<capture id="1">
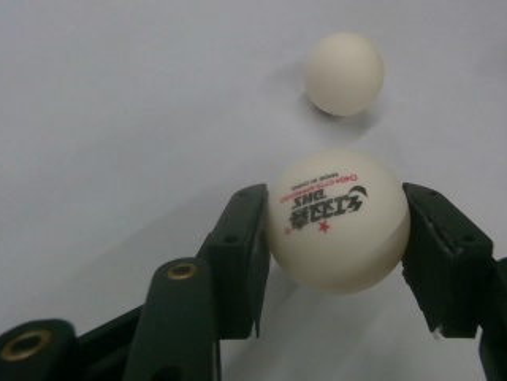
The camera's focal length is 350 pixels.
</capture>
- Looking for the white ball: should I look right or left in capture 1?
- right
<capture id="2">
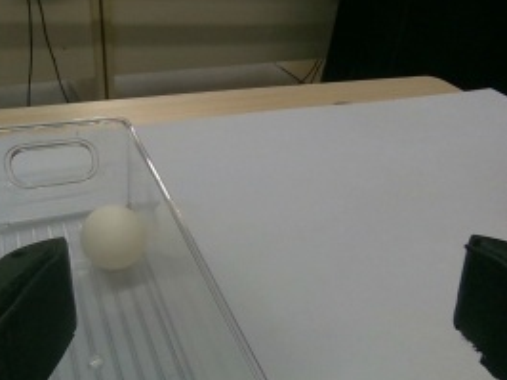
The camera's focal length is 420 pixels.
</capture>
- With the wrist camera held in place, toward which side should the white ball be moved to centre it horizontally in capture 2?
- right
